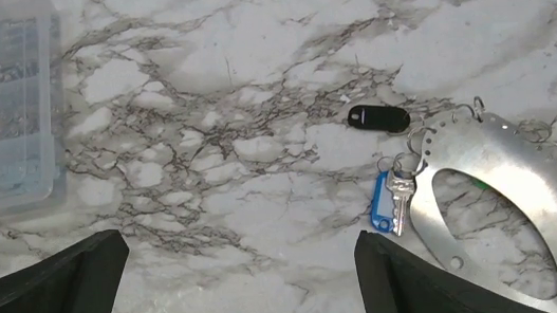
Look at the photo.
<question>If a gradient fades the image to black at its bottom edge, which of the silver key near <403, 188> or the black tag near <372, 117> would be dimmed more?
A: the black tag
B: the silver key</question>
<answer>B</answer>
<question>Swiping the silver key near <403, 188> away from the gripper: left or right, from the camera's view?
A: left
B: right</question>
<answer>B</answer>
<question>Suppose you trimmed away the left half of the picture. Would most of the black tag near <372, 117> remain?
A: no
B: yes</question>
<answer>B</answer>
